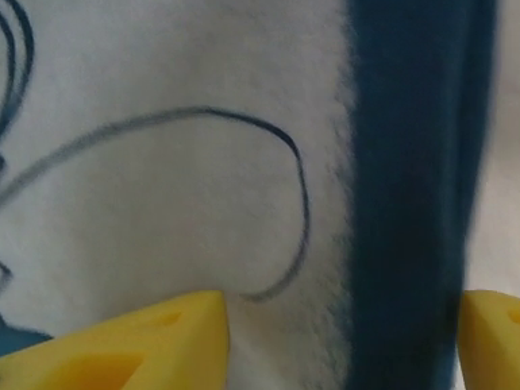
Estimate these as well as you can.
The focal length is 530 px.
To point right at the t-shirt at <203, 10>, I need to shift 3 cm left and 5 cm up.
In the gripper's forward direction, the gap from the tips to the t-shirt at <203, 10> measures 3 cm.
